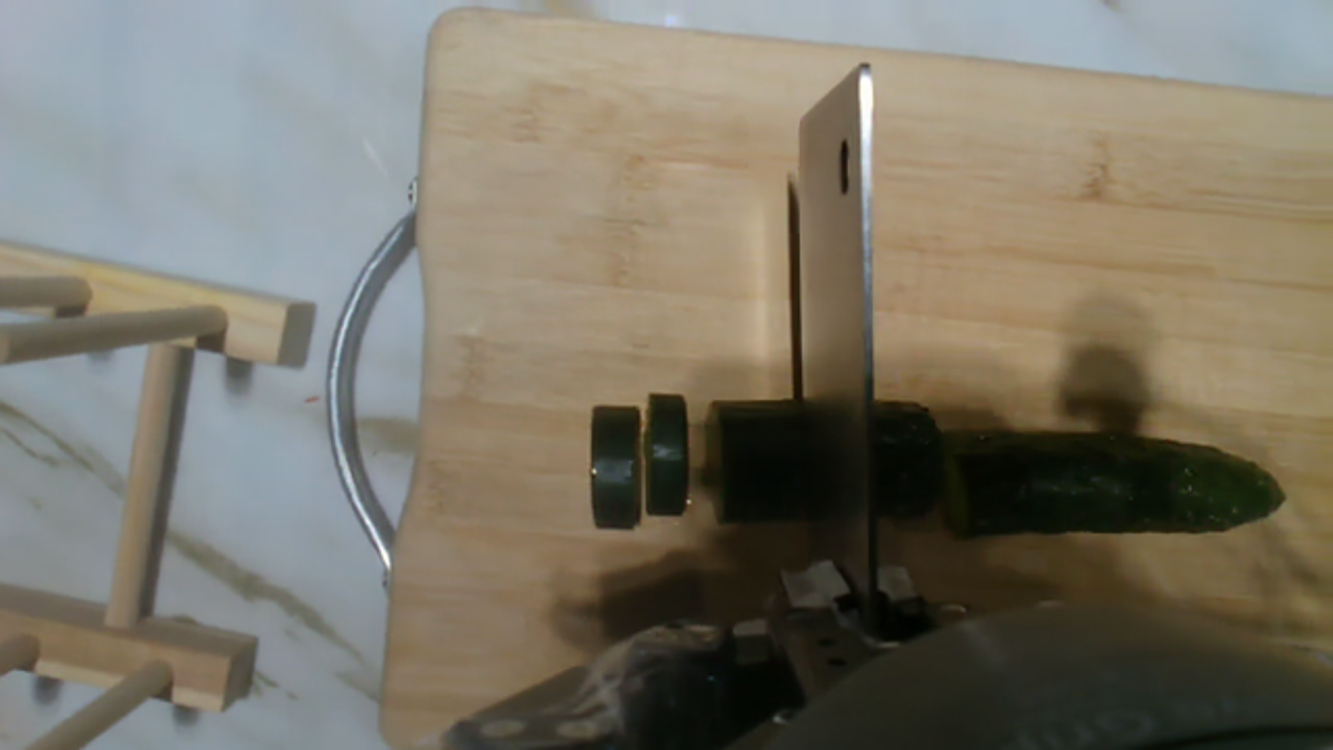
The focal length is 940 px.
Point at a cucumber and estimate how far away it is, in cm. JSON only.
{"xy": [1038, 482], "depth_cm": 26.7}
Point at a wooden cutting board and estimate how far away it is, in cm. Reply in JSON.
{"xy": [1104, 205], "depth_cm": 28.7}
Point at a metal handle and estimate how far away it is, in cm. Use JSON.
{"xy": [400, 240], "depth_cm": 30.1}
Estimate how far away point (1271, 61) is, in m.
0.301
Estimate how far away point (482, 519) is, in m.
0.295
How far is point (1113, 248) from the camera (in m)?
0.288
